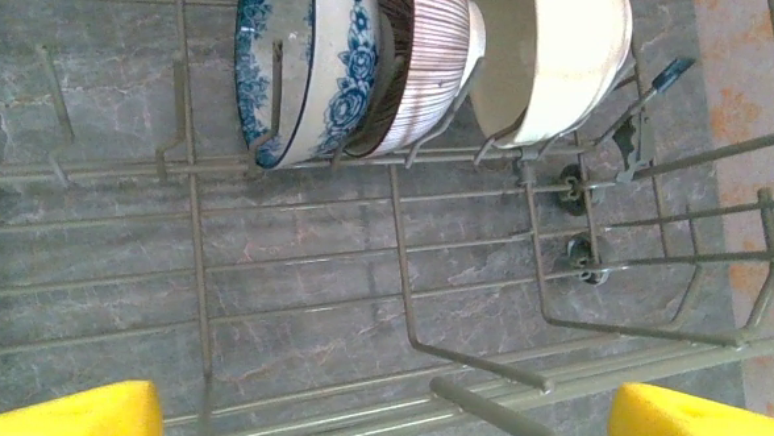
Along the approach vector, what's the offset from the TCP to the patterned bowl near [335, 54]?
5.5 inches forward.
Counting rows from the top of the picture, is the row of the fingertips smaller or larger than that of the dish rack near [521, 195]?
The row number is larger for the fingertips.
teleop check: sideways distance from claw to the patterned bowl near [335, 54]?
I'd say 0.8 inches left.
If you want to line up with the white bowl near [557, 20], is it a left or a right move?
For the white bowl near [557, 20], it's right.
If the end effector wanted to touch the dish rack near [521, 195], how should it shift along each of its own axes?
Move 3.7 inches right, 2.9 inches down and 10.3 inches forward.
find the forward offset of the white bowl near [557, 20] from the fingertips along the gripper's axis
It's 6.6 inches.
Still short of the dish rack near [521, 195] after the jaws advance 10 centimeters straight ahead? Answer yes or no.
yes
